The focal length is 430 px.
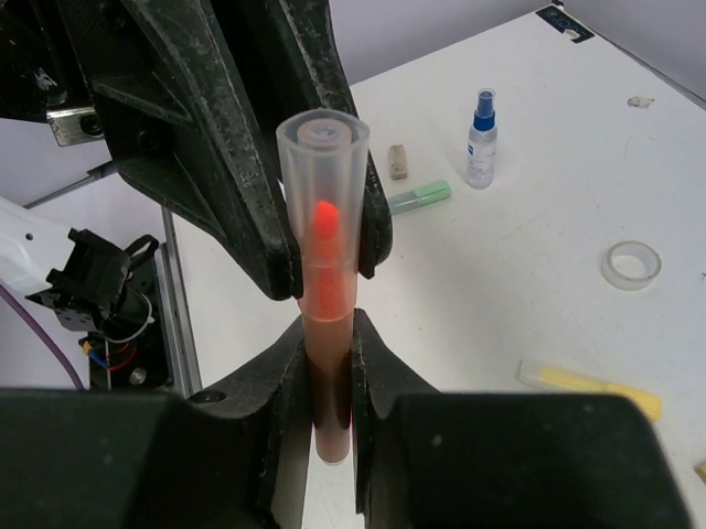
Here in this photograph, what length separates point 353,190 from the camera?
70 millimetres

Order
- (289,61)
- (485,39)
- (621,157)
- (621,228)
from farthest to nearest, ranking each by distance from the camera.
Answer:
1. (485,39)
2. (621,157)
3. (621,228)
4. (289,61)

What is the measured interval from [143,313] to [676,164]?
2.147 ft

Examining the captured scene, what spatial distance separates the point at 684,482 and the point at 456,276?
267 mm

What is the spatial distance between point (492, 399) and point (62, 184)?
0.834m

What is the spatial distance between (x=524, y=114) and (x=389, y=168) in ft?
0.668

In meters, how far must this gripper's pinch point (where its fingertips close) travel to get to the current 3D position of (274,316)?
0.367

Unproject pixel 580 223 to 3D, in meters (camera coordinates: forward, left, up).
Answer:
(0.493, -0.261, 0.055)

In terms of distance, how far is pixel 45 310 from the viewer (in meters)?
0.577

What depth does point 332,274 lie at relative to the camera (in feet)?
0.263

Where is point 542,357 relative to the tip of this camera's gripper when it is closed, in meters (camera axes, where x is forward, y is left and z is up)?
(0.275, -0.192, -0.069)

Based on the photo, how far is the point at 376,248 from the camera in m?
0.081

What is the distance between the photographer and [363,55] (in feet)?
2.344

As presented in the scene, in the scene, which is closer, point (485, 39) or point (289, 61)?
point (289, 61)

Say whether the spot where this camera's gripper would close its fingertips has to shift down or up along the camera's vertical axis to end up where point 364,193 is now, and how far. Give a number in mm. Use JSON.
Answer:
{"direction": "up", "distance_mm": 30}

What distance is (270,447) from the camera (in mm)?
63

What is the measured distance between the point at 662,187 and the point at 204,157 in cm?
57.1

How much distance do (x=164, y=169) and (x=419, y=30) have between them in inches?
28.53

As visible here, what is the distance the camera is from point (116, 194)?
2.195 ft

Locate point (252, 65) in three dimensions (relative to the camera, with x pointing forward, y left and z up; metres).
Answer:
(0.100, 0.024, 0.048)

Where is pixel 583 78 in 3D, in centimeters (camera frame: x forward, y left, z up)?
(61.3, -32.9, 27.5)

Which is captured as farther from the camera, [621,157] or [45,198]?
[45,198]

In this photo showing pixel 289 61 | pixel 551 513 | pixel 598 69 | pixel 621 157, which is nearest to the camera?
pixel 551 513

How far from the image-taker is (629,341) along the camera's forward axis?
41.6 centimetres

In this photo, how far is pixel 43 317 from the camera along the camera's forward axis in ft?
1.875

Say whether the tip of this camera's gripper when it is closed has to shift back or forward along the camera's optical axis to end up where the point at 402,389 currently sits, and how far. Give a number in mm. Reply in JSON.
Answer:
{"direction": "back", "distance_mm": 68}

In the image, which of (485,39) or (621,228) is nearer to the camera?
(621,228)
